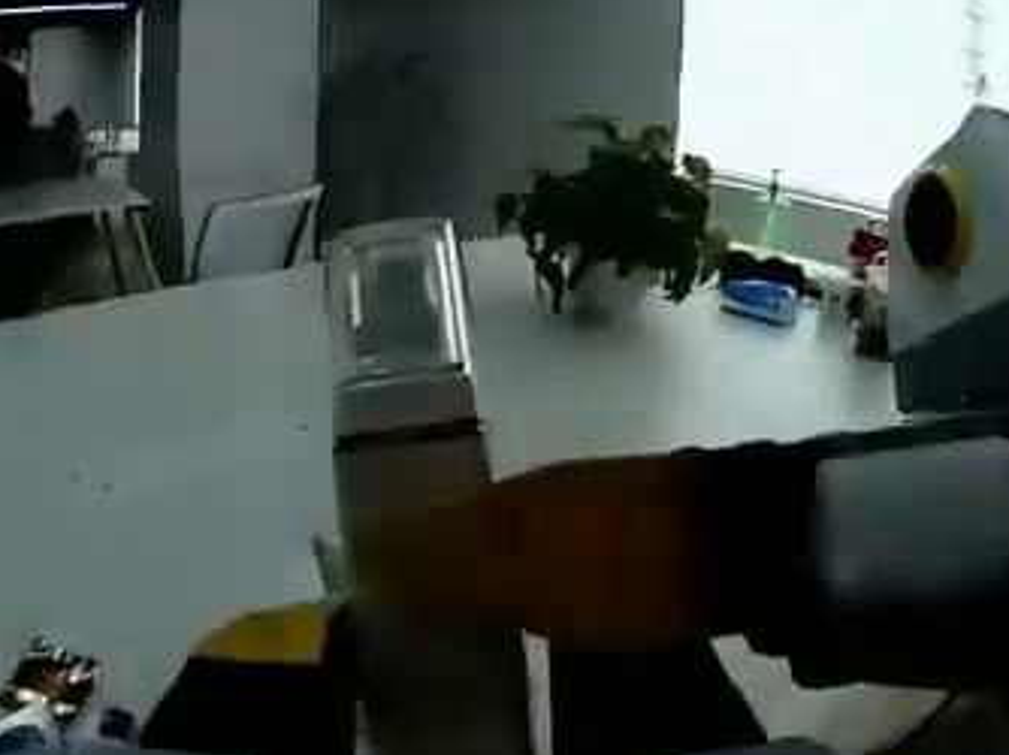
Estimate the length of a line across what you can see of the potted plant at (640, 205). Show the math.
Actual size ≈ 33.9 cm
Endpoints: (519, 234), (708, 190)
Size in pixels = sqrt((708 - 519)^2 + (234 - 190)^2) = 194 px
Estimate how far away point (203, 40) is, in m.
2.593
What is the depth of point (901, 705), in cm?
30.1
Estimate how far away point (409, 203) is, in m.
3.619
